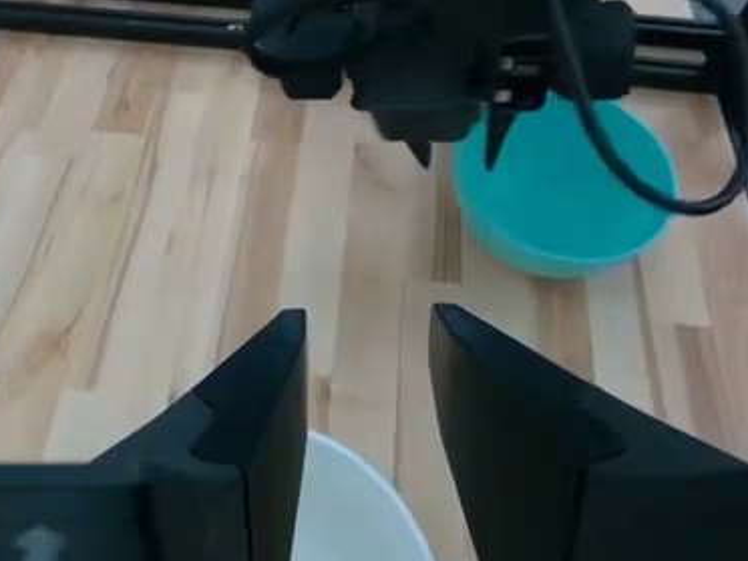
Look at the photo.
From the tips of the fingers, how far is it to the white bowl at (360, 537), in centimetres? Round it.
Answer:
My estimate: 19 cm.
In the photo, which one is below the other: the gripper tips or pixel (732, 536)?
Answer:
In the photo, pixel (732, 536) is below the gripper tips.
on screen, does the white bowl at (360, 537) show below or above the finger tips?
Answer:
The white bowl at (360, 537) appears below the finger tips in the frame.
